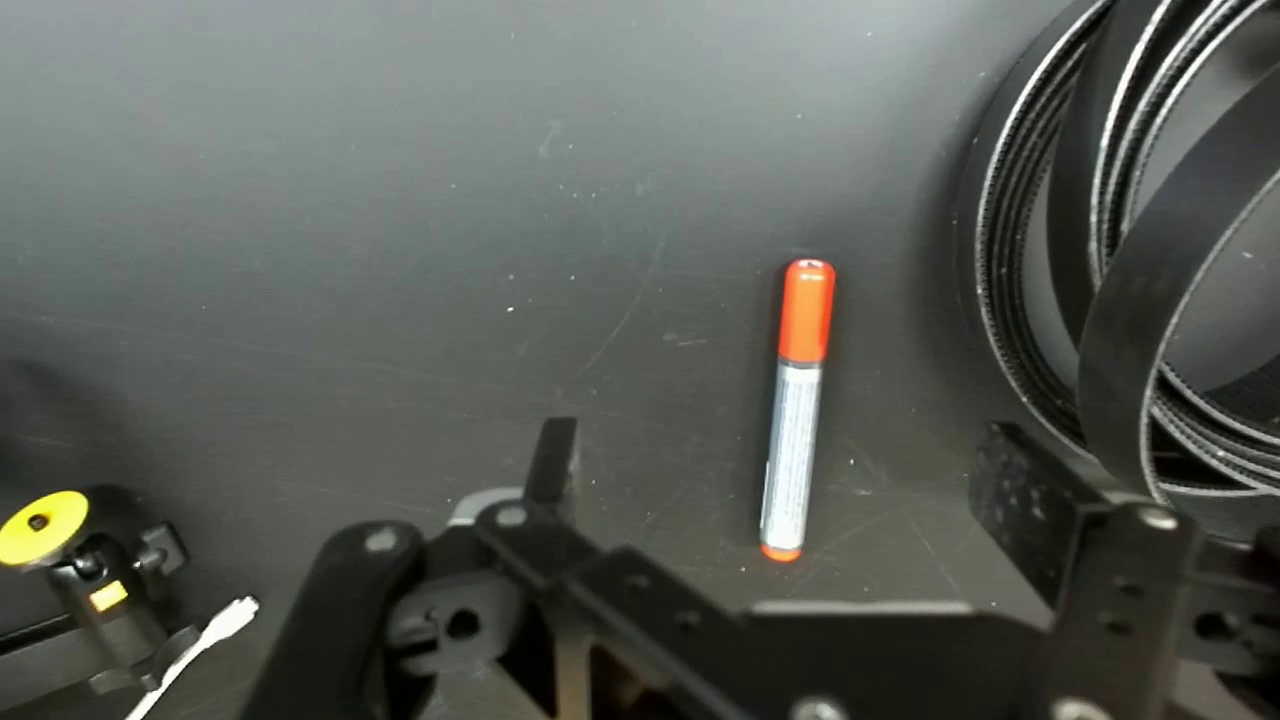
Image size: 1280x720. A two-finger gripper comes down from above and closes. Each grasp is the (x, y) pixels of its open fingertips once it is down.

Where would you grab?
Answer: [[743, 411], [838, 413]]

